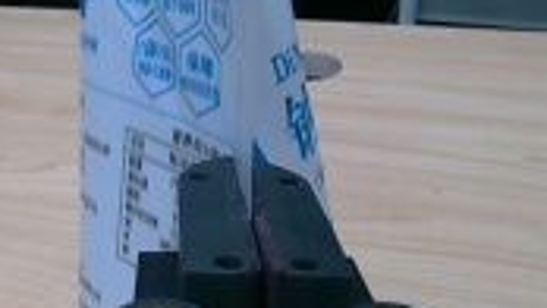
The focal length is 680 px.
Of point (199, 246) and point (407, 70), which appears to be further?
point (407, 70)

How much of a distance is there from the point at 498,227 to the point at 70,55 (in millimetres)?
317

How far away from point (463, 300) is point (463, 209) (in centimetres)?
5.8

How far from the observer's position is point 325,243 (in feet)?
0.286

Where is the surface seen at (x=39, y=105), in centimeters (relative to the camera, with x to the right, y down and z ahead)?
(-14.3, -3.0, 40.3)

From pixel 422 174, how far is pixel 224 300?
254mm

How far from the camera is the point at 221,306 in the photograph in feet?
0.261

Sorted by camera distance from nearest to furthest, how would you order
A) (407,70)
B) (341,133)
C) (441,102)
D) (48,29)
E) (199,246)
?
1. (199,246)
2. (341,133)
3. (441,102)
4. (407,70)
5. (48,29)

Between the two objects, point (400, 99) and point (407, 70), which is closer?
point (400, 99)

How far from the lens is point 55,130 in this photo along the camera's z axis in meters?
0.372

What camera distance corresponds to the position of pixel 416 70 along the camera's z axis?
1.396 feet

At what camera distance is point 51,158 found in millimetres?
343

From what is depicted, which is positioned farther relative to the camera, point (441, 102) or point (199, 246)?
point (441, 102)

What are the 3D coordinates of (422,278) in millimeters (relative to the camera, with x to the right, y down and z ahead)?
(54, 46, 259)

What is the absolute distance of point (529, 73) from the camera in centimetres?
41.6

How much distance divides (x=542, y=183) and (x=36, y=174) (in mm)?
235

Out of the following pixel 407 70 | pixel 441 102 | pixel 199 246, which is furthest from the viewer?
pixel 407 70

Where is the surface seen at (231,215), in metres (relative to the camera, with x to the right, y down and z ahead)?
(-0.006, 0.009, 0.094)

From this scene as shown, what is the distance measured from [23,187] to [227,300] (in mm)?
268

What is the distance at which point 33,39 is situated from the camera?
1.661 feet

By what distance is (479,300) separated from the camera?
0.813 feet

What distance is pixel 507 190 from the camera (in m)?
0.309

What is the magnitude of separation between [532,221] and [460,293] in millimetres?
58
